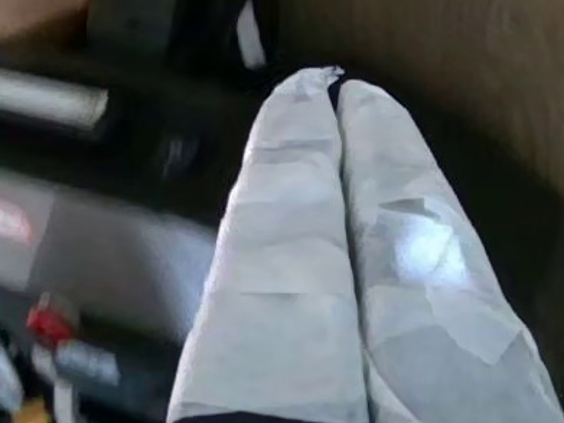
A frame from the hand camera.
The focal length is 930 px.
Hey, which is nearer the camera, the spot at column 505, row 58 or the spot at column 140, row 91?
Of the spot at column 505, row 58 and the spot at column 140, row 91, the shallower in depth is the spot at column 140, row 91.
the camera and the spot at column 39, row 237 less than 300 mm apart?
no
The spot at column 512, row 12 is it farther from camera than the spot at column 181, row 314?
yes
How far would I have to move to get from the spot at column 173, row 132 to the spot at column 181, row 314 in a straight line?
Straight-line distance, the spot at column 173, row 132 to the spot at column 181, row 314: 82 mm.
